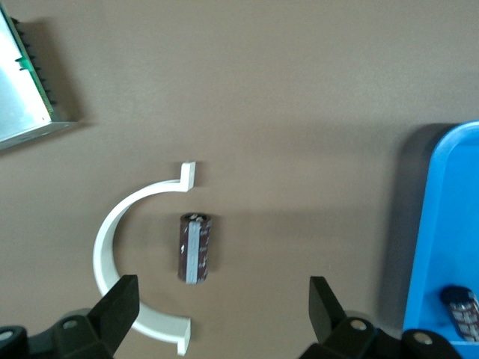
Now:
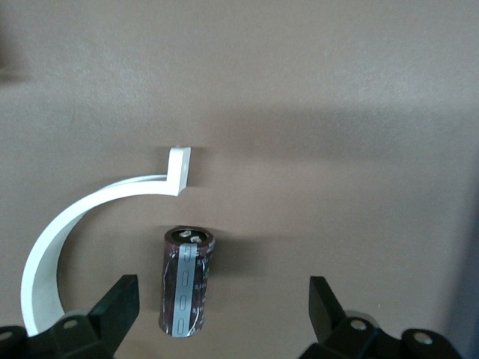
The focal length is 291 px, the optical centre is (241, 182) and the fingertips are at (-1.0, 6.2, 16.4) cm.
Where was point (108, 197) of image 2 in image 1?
[144, 195]
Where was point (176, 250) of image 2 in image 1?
[187, 226]
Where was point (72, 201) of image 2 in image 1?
[122, 198]
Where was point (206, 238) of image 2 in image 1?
[206, 218]
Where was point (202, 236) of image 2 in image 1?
[204, 217]
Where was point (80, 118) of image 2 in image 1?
[127, 146]
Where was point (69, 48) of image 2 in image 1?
[121, 105]
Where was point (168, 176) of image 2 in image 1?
[181, 180]
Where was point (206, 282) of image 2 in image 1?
[207, 246]
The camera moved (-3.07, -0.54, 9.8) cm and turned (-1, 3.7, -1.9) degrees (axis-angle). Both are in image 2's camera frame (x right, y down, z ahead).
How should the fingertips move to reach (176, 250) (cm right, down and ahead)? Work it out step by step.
Match in image 1: (187, 226)
Lens distortion: small
With the camera's turn undone = (187, 226) rotated by (1, -3.7, 1.9) degrees = (166, 219)
Parallax in y = 219 - 250 = -31 px
Pixels from centre = 219 - 182 = 37 px
Depth = (focal length · move down - pixels from centre · move ahead) / parallax = (291 · (-0.54) - 37 · 9.8) / (-31) = (-157.14 - 362.6) / (-31) = -519.74 / (-31) = 16.8 cm
Right of the camera = (x - centre x) · depth / focal length = (176 - 241) · 16.8 / 291 = -3.8 cm
Down from the camera = (y - centre y) · depth / focal length = (250 - 182) · 16.8 / 291 = 3.9 cm
Offset = (right, down, depth) - fingertips = (-3.8, 3.9, 16.8) - (-1.0, 6.2, 16.4) = (-2.8, -2.3, 0.4) cm
Between the fingers? no
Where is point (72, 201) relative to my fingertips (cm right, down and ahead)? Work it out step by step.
Match in image 1: (122, 198)
Lens distortion: small
With the camera's turn undone = (122, 198) rotated by (1, -3.7, 1.9) degrees = (99, 189)
Parallax in x = 99 - 72 = 27 px
Pixels from centre = 99 - 241 = -142 px
Depth = (focal length · move right - pixels from centre · move ahead) / parallax = (291 · (-3.07) - (-142) · 9.8) / 27 = (-893.37 - (-1391.6)) / 27 = 498.23 / 27 = 18.5 cm
Right of the camera = (x - centre x) · depth / focal length = (72 - 241) · 18.5 / 291 = -10.7 cm
Down from the camera = (y - centre y) · depth / focal length = (201 - 182) · 18.5 / 291 = 1.2 cm
Offset = (right, down, depth) - fingertips = (-10.7, 1.2, 18.5) - (-1.0, 6.2, 16.4) = (-9.7, -5.0, 2.1) cm
Between the fingers? no
